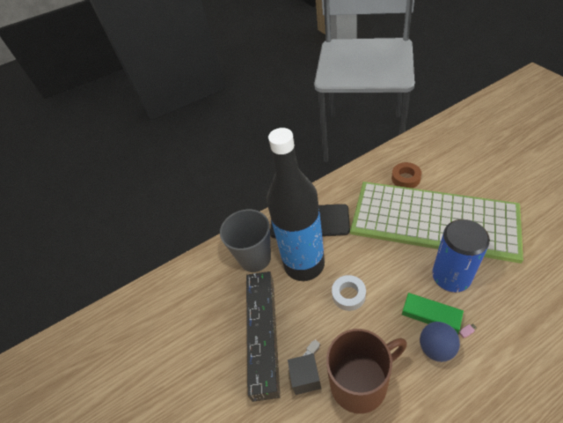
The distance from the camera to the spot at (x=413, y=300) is 63cm.
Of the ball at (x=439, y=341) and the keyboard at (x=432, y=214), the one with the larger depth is the keyboard.
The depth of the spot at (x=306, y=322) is 66cm.
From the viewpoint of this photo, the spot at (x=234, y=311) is 69cm away.
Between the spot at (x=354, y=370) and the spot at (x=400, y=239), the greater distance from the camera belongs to the spot at (x=400, y=239).
